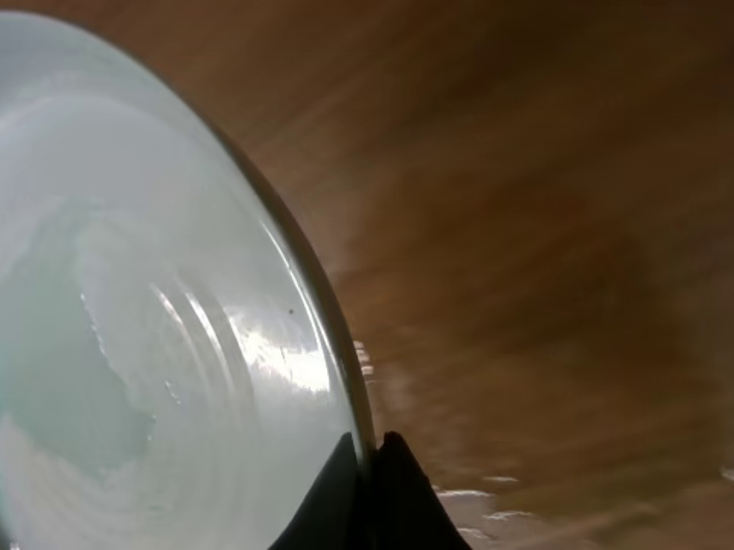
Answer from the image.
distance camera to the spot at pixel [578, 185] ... 232 millimeters
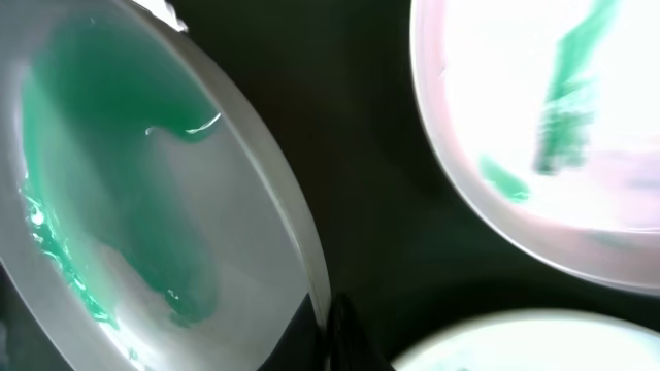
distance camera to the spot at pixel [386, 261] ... 152 millimeters
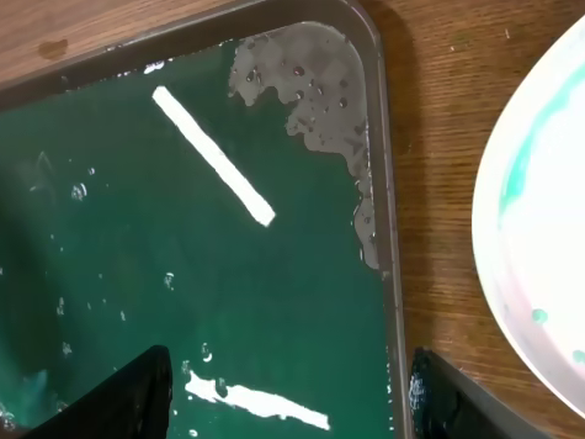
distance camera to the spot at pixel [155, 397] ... 84 millimeters
